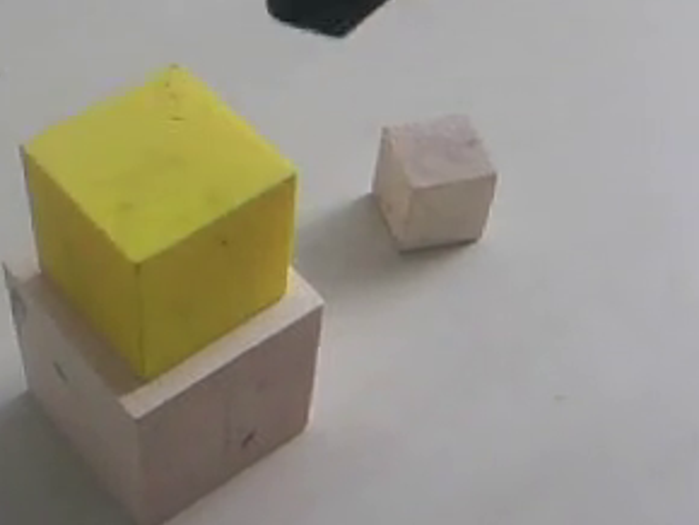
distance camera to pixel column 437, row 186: 489 millimeters.
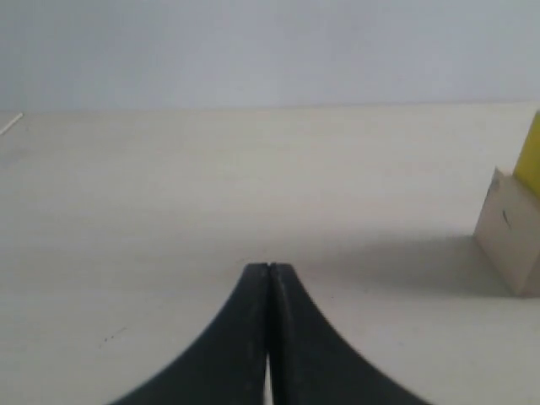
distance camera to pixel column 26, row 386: 289 millimeters.
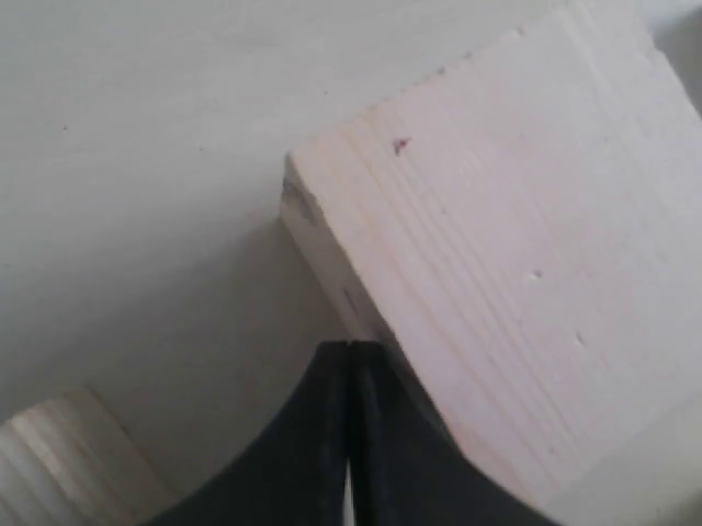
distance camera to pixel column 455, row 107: 102 millimeters.
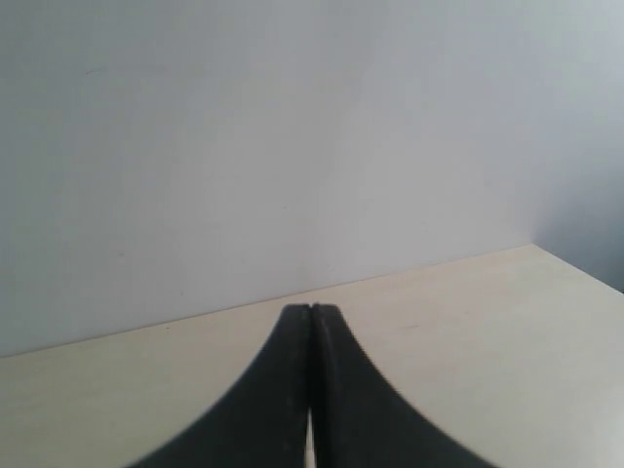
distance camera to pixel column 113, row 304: 650 millimeters.
